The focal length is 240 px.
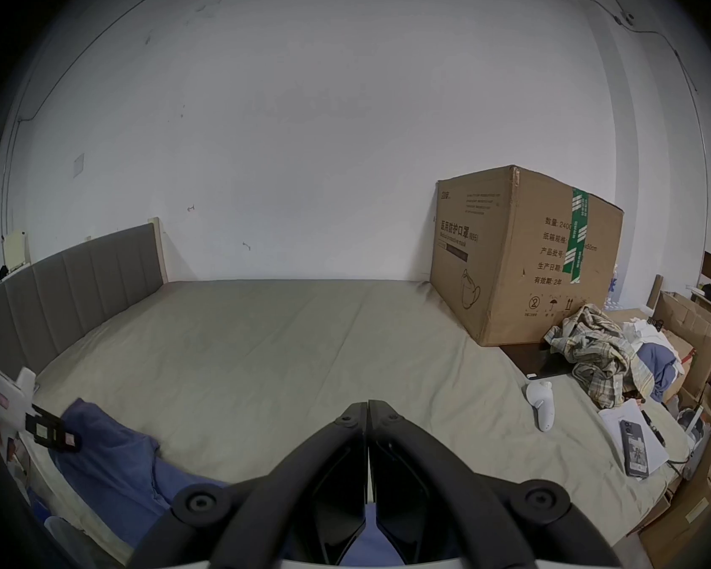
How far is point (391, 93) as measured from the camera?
87.2 cm

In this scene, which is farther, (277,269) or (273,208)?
(277,269)

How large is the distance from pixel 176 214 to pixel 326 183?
0.864 metres

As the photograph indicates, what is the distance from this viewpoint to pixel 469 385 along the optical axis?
45.5 centimetres

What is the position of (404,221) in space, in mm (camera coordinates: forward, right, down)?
(1086, 228, -296)

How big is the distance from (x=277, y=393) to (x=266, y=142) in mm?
1064

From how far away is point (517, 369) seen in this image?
491mm

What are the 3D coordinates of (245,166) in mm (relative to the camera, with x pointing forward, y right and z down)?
(1000, -535, -571)

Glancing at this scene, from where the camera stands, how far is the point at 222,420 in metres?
0.356

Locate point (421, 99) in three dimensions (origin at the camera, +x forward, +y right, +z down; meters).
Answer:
(0.874, 0.287, -0.862)

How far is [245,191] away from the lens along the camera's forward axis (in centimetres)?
104.0

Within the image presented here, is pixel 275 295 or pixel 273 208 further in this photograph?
pixel 273 208

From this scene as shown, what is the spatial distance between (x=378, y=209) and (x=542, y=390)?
94.5 cm

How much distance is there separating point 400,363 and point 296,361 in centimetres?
25.0

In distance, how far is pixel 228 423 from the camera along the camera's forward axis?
35.2 centimetres

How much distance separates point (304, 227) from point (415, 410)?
931 millimetres

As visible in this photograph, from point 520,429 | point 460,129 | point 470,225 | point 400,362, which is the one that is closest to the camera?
point 520,429

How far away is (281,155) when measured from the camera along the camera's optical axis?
985 mm

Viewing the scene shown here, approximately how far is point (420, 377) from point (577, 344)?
0.443 meters

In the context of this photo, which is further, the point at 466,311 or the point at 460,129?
the point at 460,129

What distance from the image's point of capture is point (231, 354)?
21.93 inches

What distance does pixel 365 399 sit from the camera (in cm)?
43.4

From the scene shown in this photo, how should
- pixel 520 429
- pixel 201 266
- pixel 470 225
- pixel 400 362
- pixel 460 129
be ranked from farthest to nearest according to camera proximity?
pixel 201 266 > pixel 460 129 > pixel 470 225 > pixel 400 362 > pixel 520 429
